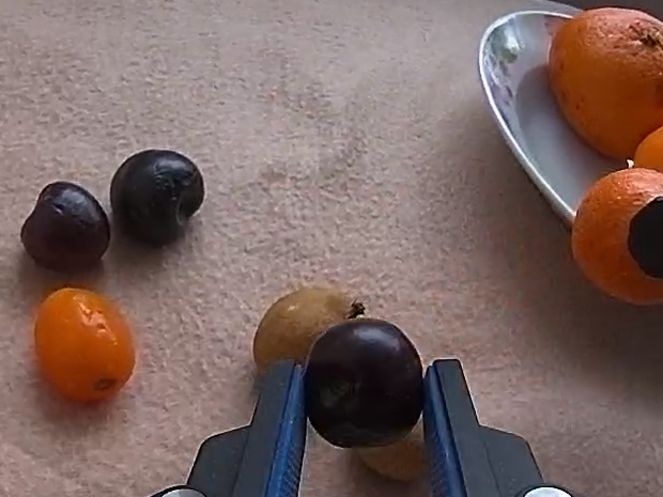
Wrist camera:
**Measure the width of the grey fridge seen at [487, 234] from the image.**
I don't see any grey fridge in this image.

